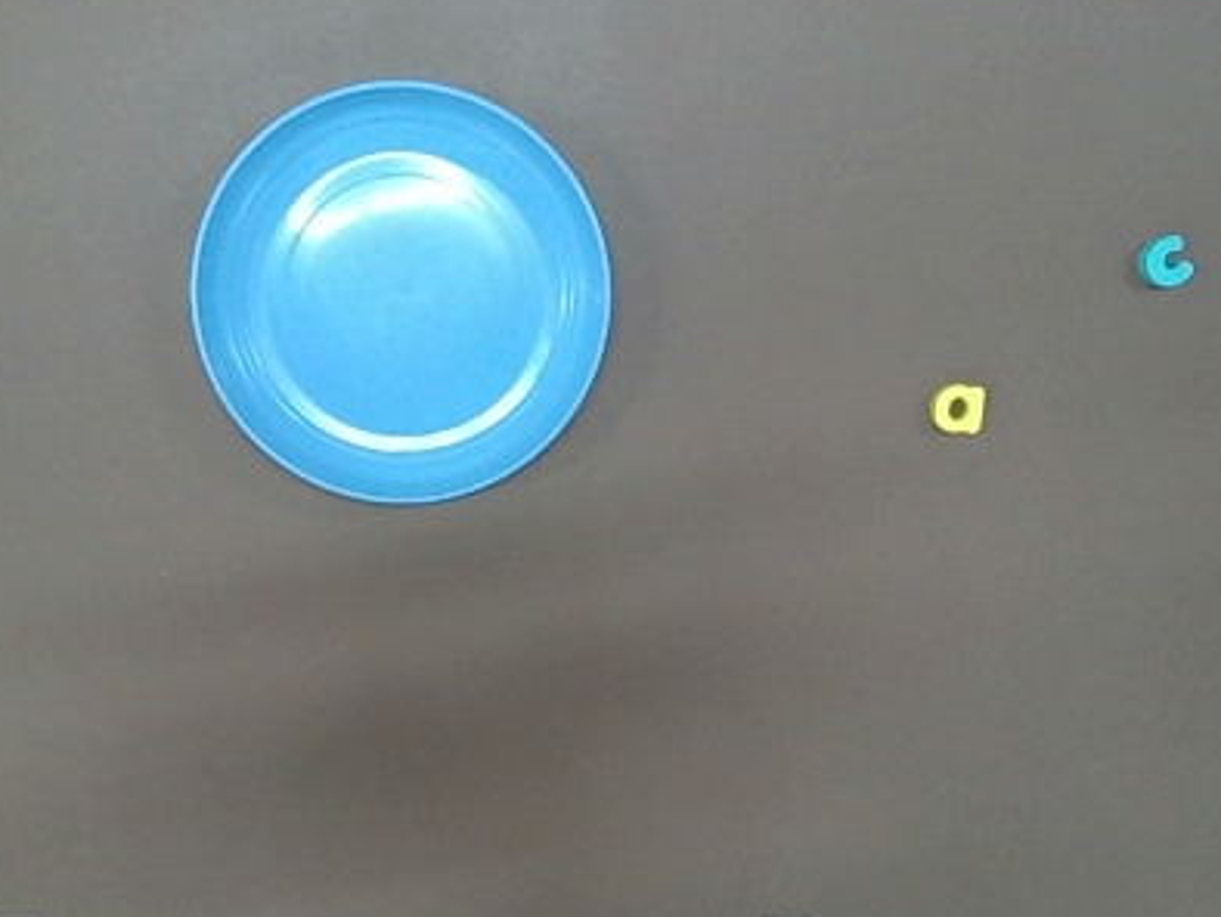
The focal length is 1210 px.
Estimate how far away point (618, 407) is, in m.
0.605
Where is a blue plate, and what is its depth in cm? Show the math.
Position in the image: (401, 274)
Edges: (401, 82), (401, 500)
Size in the image = 500 - 82 = 418 px
True size ≈ 19.7 cm
Depth = focal length × true size / size in the image = 1210 × 19.7 / 418 = 57.0 cm
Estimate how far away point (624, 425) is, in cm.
60.7
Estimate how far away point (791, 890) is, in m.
0.659
